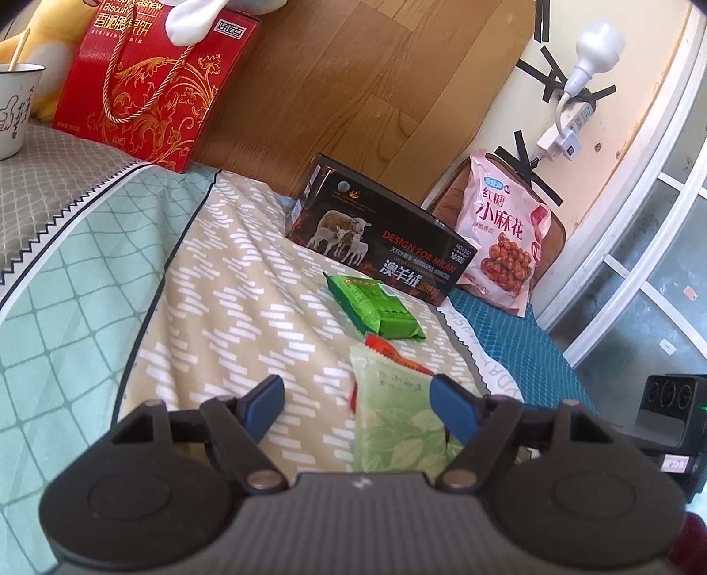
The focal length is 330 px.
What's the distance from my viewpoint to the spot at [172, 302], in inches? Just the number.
6.3

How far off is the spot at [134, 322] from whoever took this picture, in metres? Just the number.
0.125

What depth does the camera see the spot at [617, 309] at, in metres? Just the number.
0.532

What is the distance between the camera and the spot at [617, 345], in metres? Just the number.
0.526

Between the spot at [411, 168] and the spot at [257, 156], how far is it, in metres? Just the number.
0.238

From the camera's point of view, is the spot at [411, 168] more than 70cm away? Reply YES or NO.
NO.

